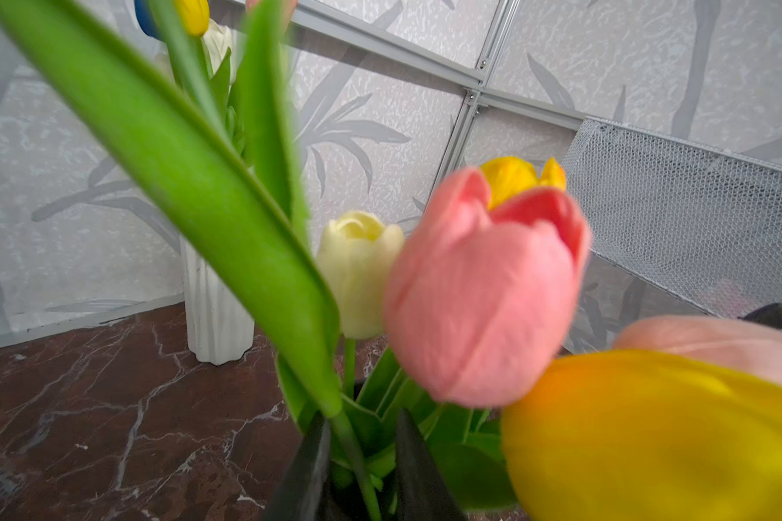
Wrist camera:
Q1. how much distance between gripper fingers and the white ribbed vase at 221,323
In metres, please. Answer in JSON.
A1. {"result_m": 0.303}

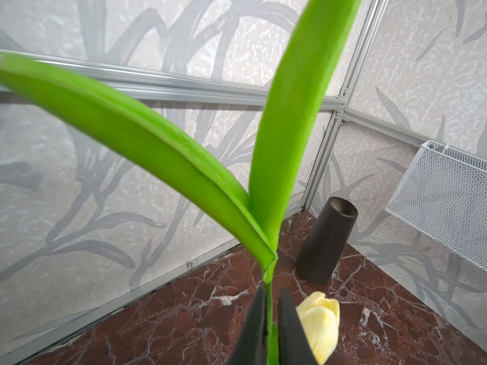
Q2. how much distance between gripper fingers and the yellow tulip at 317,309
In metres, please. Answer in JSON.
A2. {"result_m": 0.049}

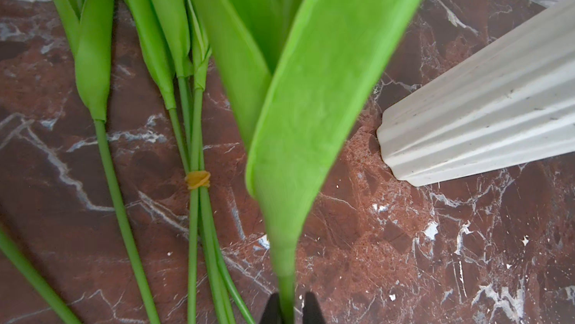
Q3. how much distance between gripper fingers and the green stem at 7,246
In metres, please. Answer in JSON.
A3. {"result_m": 0.156}

